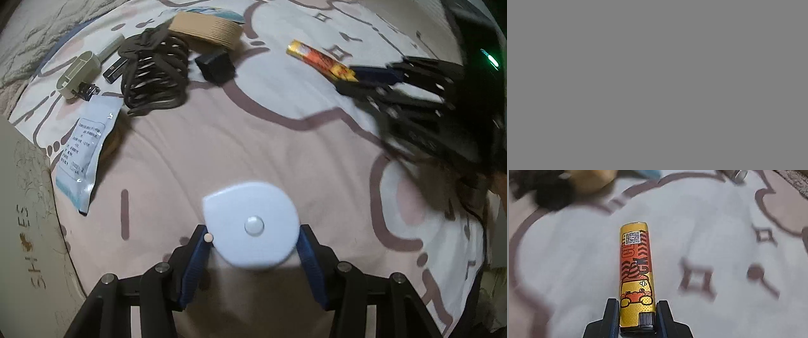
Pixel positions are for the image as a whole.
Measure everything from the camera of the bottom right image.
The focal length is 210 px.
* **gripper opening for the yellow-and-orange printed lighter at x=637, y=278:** 20 mm
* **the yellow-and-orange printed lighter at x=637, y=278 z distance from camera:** 123 mm
